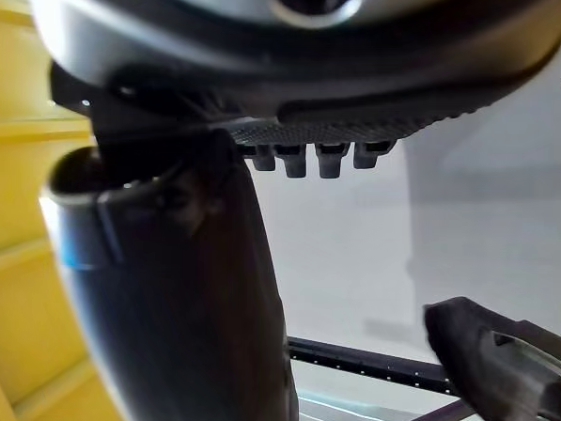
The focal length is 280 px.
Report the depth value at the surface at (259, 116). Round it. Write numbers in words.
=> three inches
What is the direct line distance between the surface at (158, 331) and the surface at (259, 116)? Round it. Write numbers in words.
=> two inches
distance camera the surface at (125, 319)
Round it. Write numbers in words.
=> two inches
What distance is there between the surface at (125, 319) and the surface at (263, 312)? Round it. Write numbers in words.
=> one inch
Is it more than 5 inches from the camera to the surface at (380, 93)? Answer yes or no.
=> no
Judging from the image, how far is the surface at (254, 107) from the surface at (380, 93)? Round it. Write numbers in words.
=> one inch
